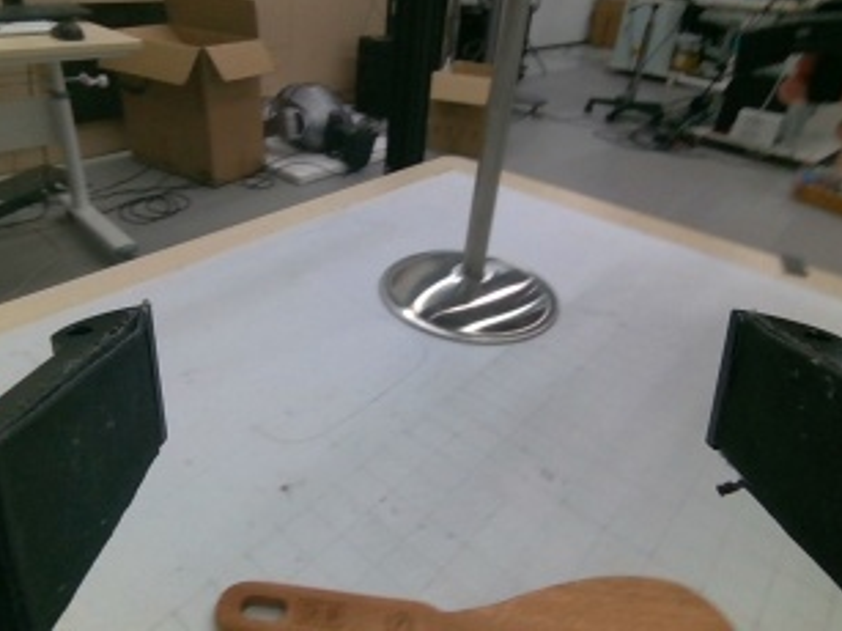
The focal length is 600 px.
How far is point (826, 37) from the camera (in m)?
0.32
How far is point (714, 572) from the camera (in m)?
0.29
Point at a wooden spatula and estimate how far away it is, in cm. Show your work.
Pixel: (596, 604)
Endpoints: (218, 603), (708, 603)
Apparent size = 708 - 218 = 490 px
Actual size ≈ 22.0 cm
Distance = focal length · actual size / apparent size = 600 · 22.0 / 490 = 26.9 cm
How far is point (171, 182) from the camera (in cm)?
238.7
